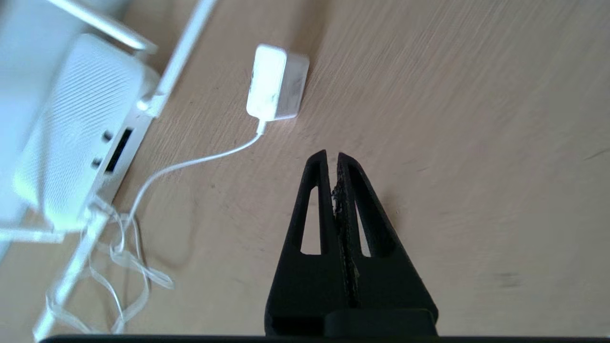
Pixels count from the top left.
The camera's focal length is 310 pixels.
In terms of distance to the camera, between the adapter at 277,82 and point 124,92 the larger belongs to point 124,92.
From where the picture was taken, point 170,307 is about 33.9 cm away.
The range from the camera to point 347,15 is 30.0 cm.
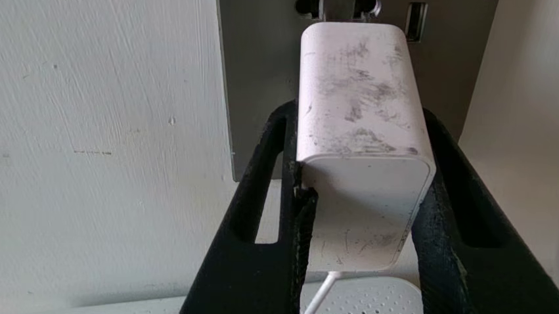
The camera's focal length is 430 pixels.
In terms of distance to the camera, between the wall socket at 263,25 and point 88,163 the larger belongs to point 88,163.
From where the picture was taken, point 82,246 is about 19.9 cm away.
The range from the camera to the adapter at 358,110 is 9.7 cm.
